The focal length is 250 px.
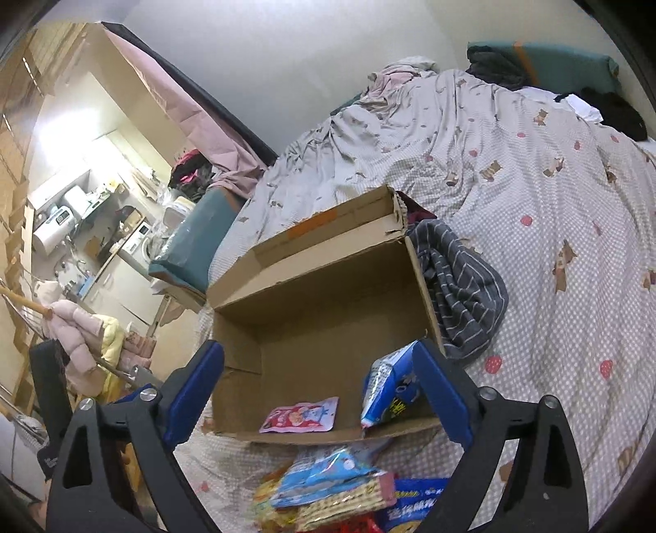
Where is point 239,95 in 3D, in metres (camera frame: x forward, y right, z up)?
(1.174, -0.462, 1.048)

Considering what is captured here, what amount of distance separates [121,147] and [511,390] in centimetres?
396.6

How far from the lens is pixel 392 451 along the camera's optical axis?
0.704 ft

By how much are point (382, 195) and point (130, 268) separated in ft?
9.257

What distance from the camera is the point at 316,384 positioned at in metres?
0.326

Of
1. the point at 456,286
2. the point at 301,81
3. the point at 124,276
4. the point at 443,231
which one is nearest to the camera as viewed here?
the point at 456,286

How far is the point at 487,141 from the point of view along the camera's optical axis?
0.421 m

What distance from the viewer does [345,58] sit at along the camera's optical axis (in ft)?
3.545

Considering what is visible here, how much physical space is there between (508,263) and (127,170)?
3649mm

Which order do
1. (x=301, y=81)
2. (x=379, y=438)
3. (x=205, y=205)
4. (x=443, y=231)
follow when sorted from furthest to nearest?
(x=301, y=81) > (x=205, y=205) > (x=443, y=231) > (x=379, y=438)

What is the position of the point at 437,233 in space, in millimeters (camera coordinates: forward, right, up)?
(309, 160, 53)

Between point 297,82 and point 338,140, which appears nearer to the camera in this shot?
point 338,140

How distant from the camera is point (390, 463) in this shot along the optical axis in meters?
0.207

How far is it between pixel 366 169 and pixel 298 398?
58.9cm

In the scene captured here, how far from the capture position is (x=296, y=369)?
35.5 centimetres

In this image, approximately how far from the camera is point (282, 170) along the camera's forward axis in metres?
1.108

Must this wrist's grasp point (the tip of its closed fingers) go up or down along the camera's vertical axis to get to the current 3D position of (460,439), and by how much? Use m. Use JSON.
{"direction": "down", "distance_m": 0.018}

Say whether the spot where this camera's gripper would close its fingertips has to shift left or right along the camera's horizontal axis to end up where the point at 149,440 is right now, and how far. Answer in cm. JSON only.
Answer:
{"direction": "left", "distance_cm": 4.9}

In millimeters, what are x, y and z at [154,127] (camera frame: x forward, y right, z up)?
(1275, -1145, 1017)

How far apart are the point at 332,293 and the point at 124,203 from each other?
130.20 inches

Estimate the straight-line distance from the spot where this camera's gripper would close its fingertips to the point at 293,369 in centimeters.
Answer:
25.4

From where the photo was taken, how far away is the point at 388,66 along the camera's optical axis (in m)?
1.080

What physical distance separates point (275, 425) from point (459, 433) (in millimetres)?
296

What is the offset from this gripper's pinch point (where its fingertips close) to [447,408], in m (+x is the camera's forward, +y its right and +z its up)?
(-0.056, 0.046, -0.013)

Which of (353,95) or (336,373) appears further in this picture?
(353,95)

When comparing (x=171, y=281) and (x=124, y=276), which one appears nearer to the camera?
(x=171, y=281)

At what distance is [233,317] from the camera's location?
36.6 cm
